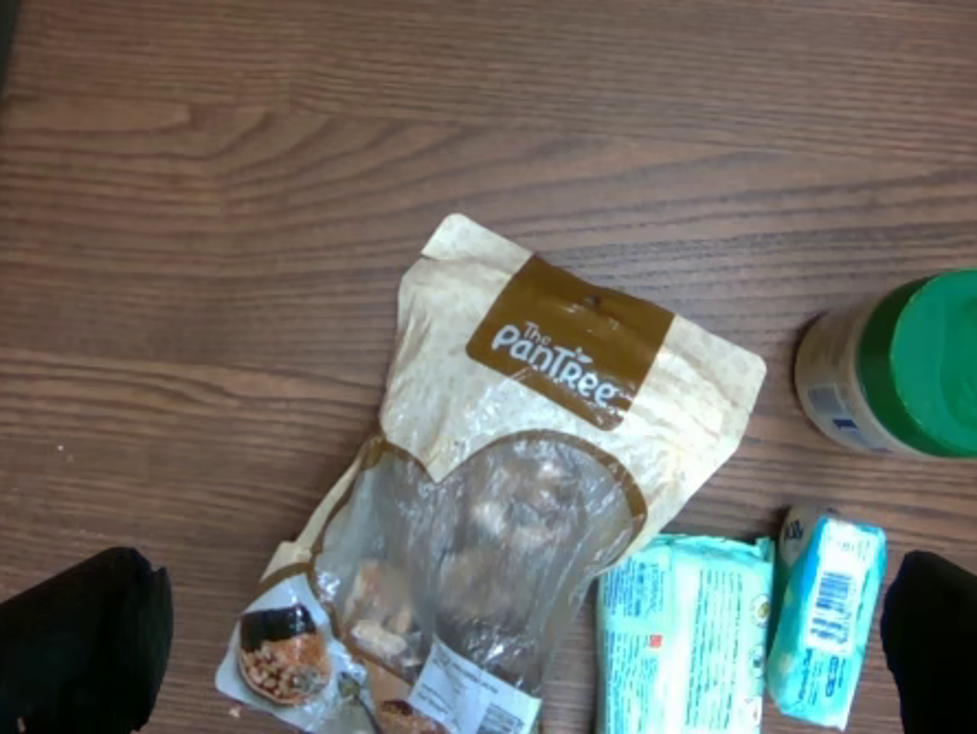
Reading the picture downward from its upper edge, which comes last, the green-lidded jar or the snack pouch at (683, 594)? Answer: the snack pouch
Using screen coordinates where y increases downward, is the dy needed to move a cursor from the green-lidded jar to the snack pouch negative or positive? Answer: positive
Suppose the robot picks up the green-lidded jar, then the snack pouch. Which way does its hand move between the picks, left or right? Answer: left
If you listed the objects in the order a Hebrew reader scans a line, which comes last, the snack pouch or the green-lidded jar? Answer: the snack pouch
